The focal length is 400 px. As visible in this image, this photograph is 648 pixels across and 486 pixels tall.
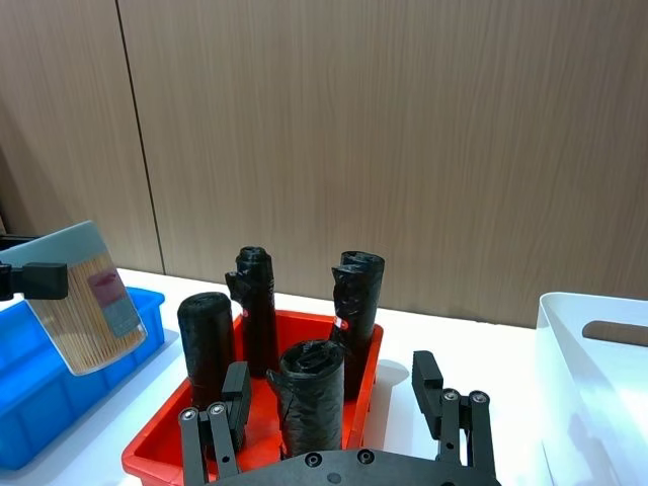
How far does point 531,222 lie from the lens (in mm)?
528

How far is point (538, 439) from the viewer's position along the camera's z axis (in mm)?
389

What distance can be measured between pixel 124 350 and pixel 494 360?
444 mm

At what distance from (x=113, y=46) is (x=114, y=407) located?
21.15 inches

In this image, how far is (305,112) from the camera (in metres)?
0.572

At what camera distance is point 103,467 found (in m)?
0.375

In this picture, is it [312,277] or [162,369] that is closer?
[162,369]

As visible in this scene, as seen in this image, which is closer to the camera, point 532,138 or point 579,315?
point 579,315

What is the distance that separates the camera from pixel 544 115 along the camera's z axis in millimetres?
480

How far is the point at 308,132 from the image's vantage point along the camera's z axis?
1.905 ft

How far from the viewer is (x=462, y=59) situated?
0.486 m

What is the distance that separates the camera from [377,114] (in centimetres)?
54.3

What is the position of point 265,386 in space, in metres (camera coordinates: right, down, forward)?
(-0.066, 0.168, 0.468)

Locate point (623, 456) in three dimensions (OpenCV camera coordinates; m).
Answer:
(0.290, 0.205, 0.381)

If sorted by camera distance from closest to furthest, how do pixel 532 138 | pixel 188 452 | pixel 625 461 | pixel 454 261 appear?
pixel 188 452 < pixel 625 461 < pixel 532 138 < pixel 454 261

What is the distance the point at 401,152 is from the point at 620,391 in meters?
0.387

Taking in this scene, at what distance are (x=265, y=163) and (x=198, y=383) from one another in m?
0.369

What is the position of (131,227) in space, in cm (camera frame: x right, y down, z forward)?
(-35.7, -3.0, 74.3)

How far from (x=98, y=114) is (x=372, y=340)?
0.596 meters

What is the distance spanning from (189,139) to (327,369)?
51.0 cm

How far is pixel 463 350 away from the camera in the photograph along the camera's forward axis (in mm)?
535

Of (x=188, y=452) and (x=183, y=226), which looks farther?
(x=183, y=226)

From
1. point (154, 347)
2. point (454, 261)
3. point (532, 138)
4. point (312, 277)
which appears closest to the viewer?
point (532, 138)
